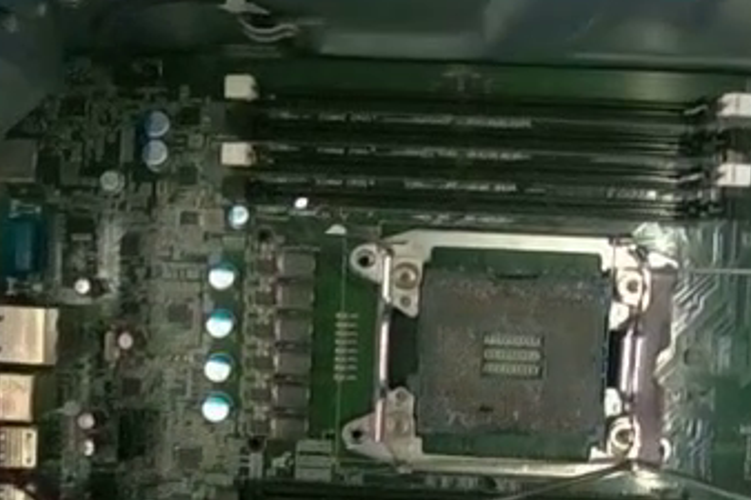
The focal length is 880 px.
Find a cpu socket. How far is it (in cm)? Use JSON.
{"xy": [523, 343], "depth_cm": 27.7}
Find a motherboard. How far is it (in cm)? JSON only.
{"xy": [292, 287], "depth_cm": 27.8}
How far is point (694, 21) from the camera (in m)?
0.234
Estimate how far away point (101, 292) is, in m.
0.285
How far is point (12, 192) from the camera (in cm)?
28.1
